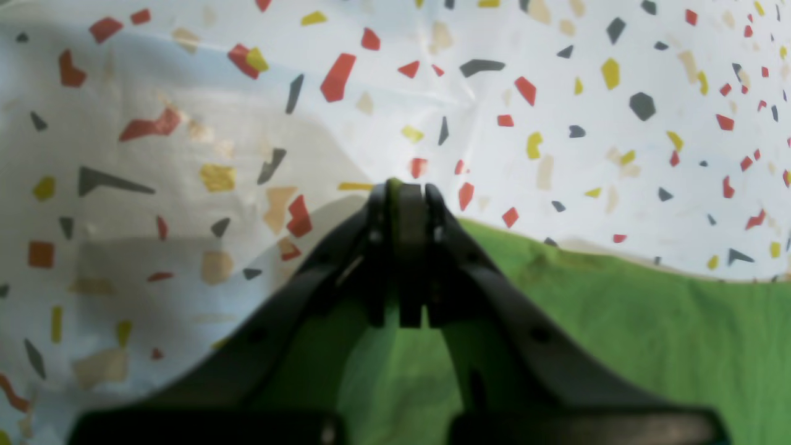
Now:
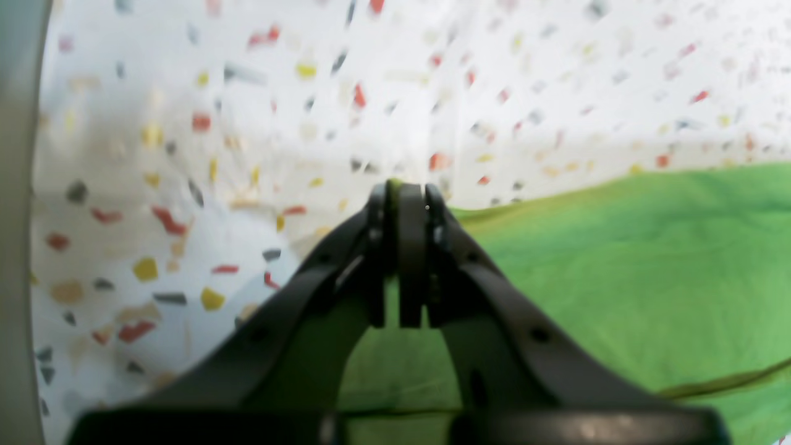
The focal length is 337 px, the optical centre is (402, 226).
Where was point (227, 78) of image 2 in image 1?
[89, 182]
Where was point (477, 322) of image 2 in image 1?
on the gripper
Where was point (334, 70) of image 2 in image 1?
[264, 175]
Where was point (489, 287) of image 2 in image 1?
on the gripper
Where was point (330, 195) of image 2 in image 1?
hidden
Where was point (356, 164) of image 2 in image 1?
hidden
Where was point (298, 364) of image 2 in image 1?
on the gripper
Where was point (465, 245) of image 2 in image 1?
on the gripper
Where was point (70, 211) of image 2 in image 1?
out of view
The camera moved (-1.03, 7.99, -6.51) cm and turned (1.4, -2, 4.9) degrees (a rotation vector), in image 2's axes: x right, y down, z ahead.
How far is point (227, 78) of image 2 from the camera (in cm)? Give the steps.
In image 1: (89, 182)
Lens distortion: small
Corrected for the turn = (89, 182) rotated by (-1.4, 2, -4.9) degrees = (109, 217)
Shift in y = 217 - 78 = 139 px
Pixels from centre = 217 - 226 = -9 px
Depth = (focal length * move down - pixels from centre * move ahead) / shift = (337 * 7.99 - (-9) * (-6.51)) / 139 = (2692.63 - 58.59) / 139 = 2634.04 / 139 = 18.9 cm
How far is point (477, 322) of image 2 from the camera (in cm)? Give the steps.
In image 1: it moves with the camera, so can't triangulate
Depth by eye ~ 7.6 cm
